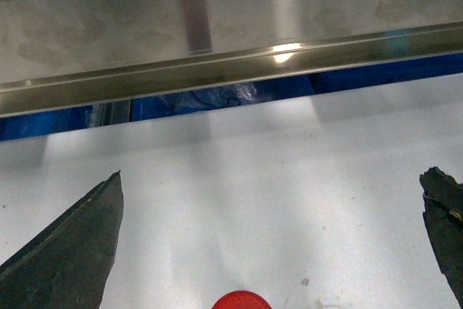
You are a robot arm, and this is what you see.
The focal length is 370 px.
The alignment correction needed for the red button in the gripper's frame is 0.5cm to the left and 12.0cm down.
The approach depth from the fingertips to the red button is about 4.2cm.
